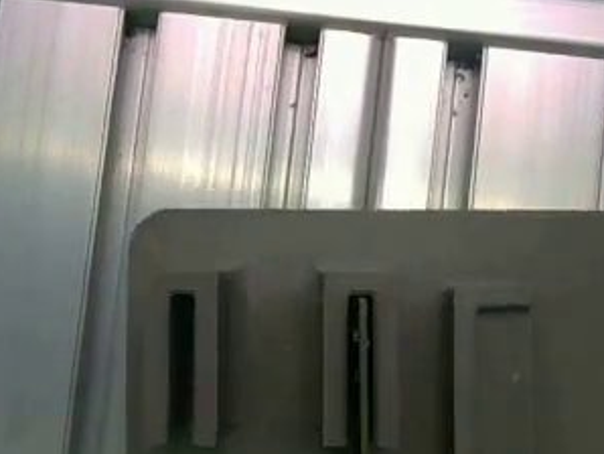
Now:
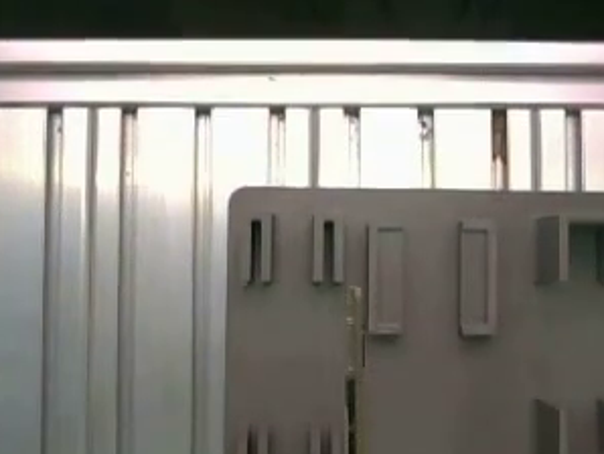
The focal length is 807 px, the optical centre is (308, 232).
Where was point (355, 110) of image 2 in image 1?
[472, 48]
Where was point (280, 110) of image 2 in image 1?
[311, 32]
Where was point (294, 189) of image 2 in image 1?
[322, 203]
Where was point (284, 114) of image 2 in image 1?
[319, 41]
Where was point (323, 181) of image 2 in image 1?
[385, 192]
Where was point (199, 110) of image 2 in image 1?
[139, 13]
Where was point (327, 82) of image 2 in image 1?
out of view
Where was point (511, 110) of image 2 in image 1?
out of view
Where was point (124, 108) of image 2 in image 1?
out of view
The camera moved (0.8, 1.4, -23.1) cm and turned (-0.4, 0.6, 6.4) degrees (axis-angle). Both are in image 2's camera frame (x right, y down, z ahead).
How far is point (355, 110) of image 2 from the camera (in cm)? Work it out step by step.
Same point in image 1: (472, 48)
Lens distortion: small
Without the rotation = (472, 48) rotated by (0.4, -0.6, -6.4) degrees = (442, 26)
Shift in x = 442 - 355 = 87 px
Pixels from centre = 442 - 308 = 134 px
Depth = (focal length * move right - pixels from centre * move ahead) / shift = (807 * 0.8 - 134 * (-23.1)) / 87 = (645.6 - (-3095.4)) / 87 = 3741 / 87 = 43.0 cm
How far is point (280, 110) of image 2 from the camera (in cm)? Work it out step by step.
Same point in image 1: (311, 32)
Lens distortion: small
Without the rotation = (311, 32) rotated by (0.4, -0.6, -6.4) degrees = (280, 27)
Shift in y = 27 - 110 = -83 px
Pixels from centre = 27 - 232 = -205 px
Depth = (focal length * move down - pixels from centre * move ahead) / shift = (807 * 1.4 - (-205) * (-23.1)) / (-83) = (1129.8 - 4735.5) / (-83) = -3605.7 / (-83) = 43.4 cm
